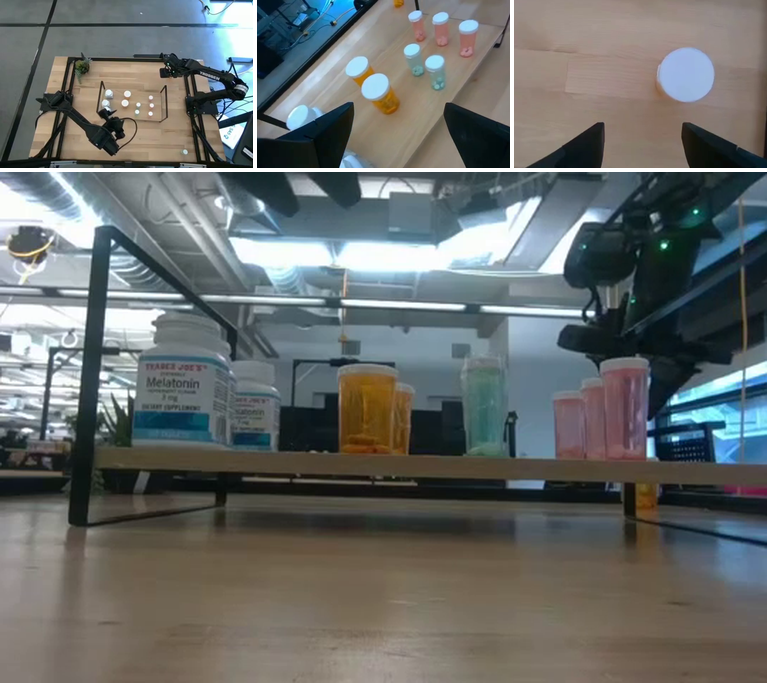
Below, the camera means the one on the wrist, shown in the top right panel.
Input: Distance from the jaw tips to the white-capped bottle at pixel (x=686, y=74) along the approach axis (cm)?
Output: 5.3 centimetres.
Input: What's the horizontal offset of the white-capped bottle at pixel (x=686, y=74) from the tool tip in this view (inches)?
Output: Right 1.4 inches.
